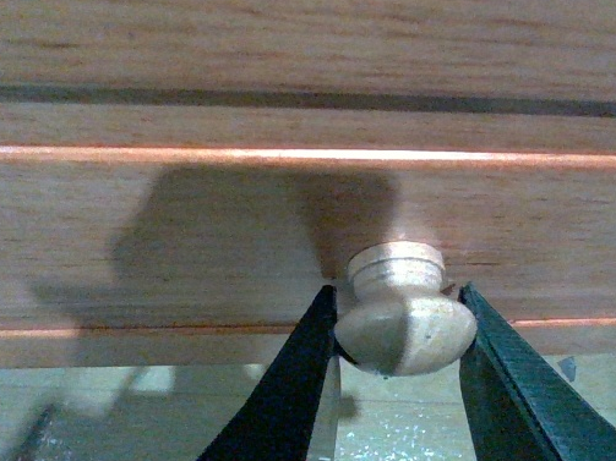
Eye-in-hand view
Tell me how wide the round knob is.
approximately 1.8 centimeters
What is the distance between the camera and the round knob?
approximately 7.5 centimeters
